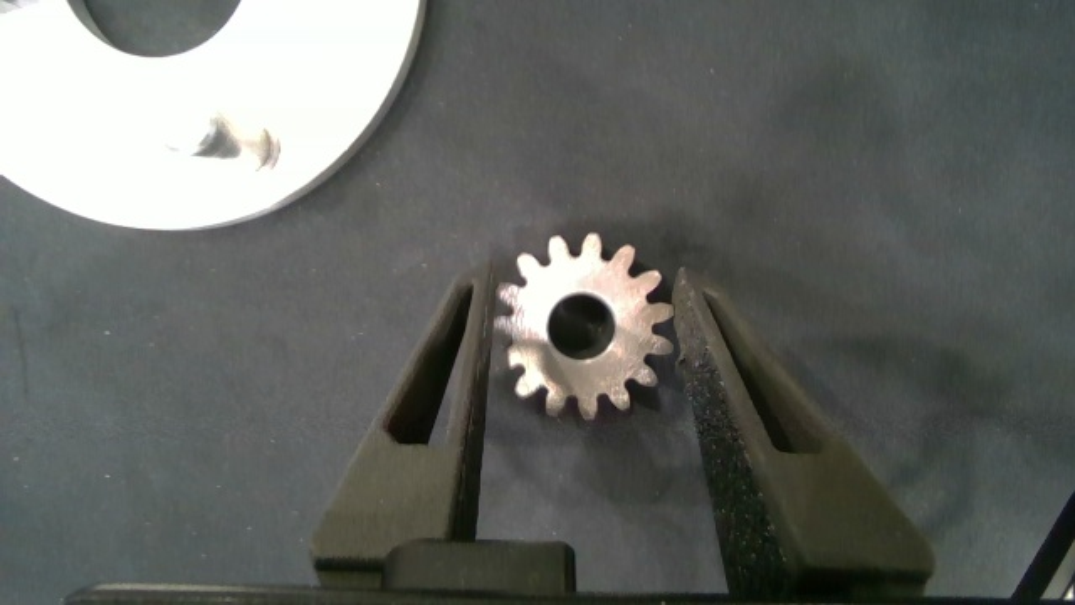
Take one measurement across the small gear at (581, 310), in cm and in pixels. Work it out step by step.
Physical span ≈ 4.2 cm
Edge pixels: (560, 237), (607, 395)
Apparent span = √((607 - 560)² + (395 - 237)²) = 165 px
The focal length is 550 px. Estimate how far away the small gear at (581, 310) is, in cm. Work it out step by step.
Distance = focal length × physical span / apparent span = 550 × 4.2 / 165 = 14.0 cm
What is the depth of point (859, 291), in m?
0.15
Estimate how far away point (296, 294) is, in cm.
15.0
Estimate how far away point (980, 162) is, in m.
0.15
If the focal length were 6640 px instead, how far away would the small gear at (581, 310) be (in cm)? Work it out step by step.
Distance = focal length × physical span / apparent span = 6640 × 4.2 / 165 = 169.0 cm
